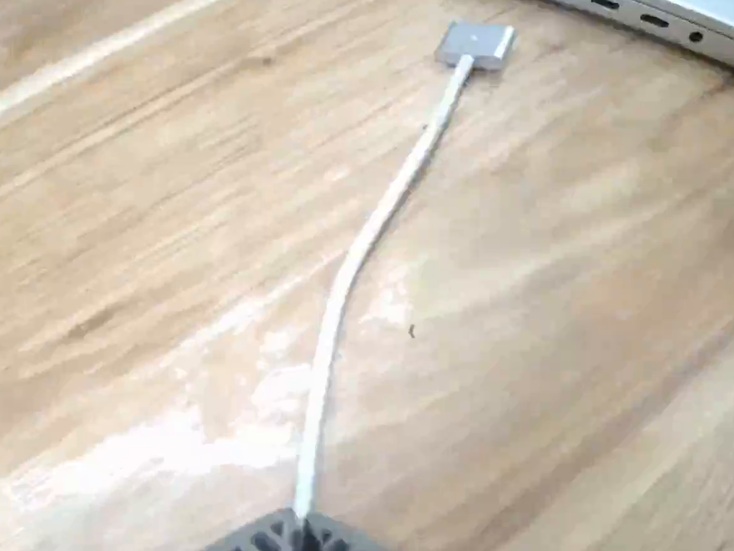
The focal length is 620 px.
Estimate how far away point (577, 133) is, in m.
0.16
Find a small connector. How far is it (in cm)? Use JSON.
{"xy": [489, 44], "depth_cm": 16.0}
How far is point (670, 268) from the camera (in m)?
0.14
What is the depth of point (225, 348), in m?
0.14
